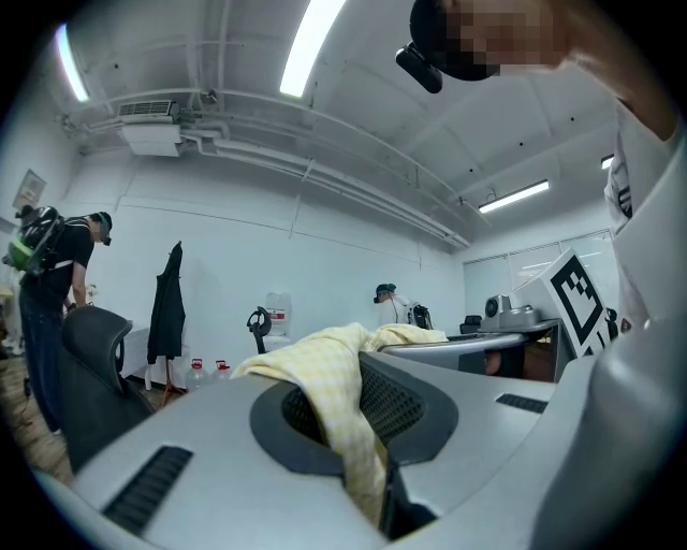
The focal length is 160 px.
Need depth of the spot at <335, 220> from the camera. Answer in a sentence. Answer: The range from the camera to the spot at <335, 220> is 2.21 meters.
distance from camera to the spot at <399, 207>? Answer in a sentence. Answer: The distance between the lens and the spot at <399, 207> is 2.19 meters.
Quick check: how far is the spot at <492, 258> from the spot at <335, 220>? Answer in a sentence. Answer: The straight-line distance between the spot at <492, 258> and the spot at <335, 220> is 3.21 meters.
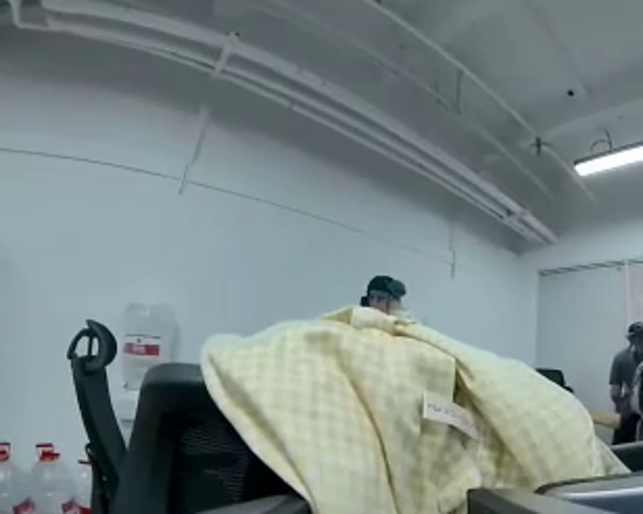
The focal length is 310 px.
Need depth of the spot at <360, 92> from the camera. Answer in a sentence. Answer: The range from the camera to the spot at <360, 92> is 2.57 meters.
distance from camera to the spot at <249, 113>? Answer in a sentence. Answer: The distance between the lens and the spot at <249, 113> is 2.25 meters.
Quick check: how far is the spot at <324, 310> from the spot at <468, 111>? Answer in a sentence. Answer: The straight-line distance between the spot at <324, 310> and the spot at <468, 111> is 2.38 meters.
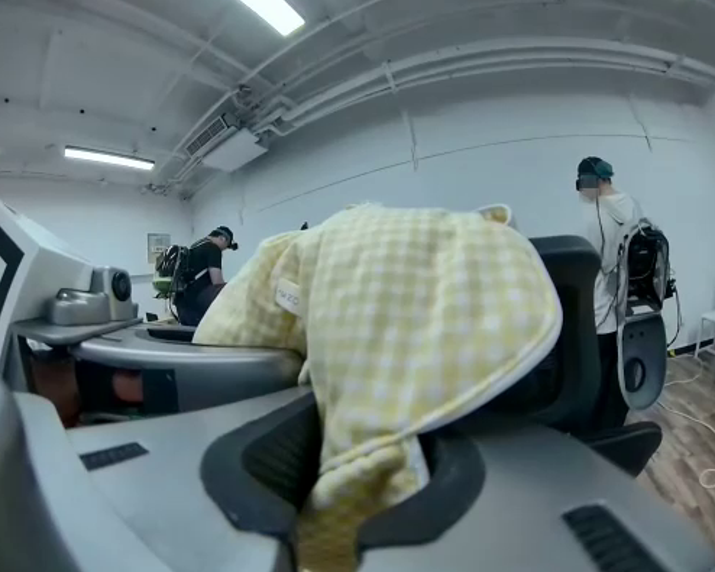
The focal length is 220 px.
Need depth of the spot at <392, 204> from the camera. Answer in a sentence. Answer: The range from the camera to the spot at <392, 204> is 1.91 meters.
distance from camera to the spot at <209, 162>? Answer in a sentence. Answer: The distance between the lens and the spot at <209, 162> is 2.22 meters.
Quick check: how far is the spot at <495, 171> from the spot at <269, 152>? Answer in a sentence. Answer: The straight-line distance between the spot at <495, 171> and the spot at <269, 152> is 2.68 meters.
